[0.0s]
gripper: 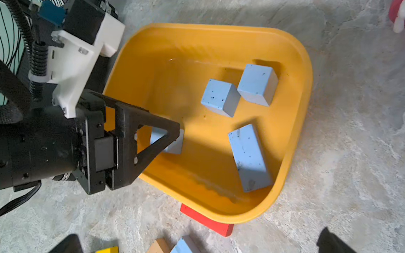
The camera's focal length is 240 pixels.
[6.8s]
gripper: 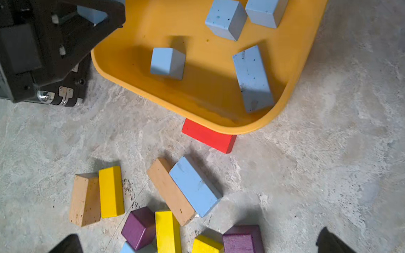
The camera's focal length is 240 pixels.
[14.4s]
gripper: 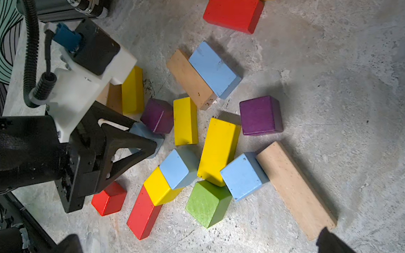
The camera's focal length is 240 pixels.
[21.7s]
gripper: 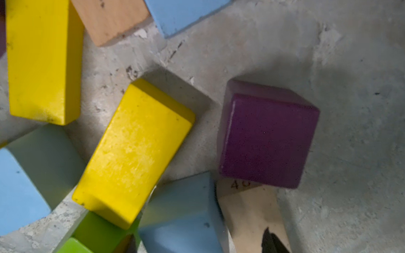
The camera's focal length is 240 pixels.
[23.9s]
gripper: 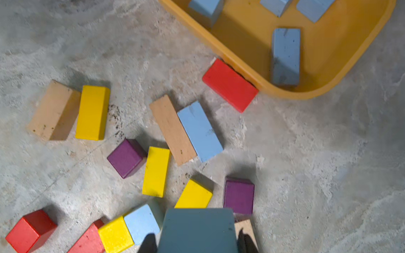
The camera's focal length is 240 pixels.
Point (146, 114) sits 29 centimeters from the camera.
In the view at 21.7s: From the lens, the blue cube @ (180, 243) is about 10 centimeters away.
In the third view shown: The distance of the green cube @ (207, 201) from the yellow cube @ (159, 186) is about 6 centimeters.
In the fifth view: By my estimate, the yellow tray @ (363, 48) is 22 centimeters from the camera.
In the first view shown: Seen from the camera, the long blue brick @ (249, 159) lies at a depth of 24 centimeters.
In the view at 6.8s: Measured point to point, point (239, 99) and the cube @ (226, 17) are 8 centimeters apart.
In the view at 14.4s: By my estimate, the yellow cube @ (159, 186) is 26 centimeters from the camera.
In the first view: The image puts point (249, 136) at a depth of 25 centimeters.
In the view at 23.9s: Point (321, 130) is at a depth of 28 centimeters.
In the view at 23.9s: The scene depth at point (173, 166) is 28 centimeters.
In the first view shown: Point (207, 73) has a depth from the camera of 31 centimeters.
